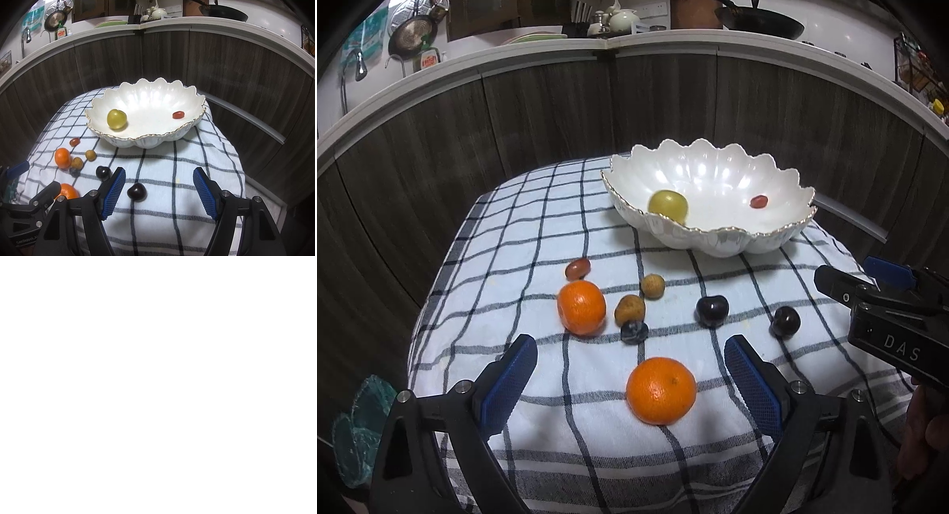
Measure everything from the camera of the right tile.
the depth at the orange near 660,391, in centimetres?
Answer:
approximately 13.0 cm
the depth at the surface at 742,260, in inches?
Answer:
approximately 10.0 in
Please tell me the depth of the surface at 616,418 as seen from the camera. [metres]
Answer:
approximately 0.144 m
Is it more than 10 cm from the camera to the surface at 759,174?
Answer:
yes
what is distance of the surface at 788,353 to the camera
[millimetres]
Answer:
approximately 168 mm
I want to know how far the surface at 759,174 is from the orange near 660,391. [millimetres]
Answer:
approximately 359 mm
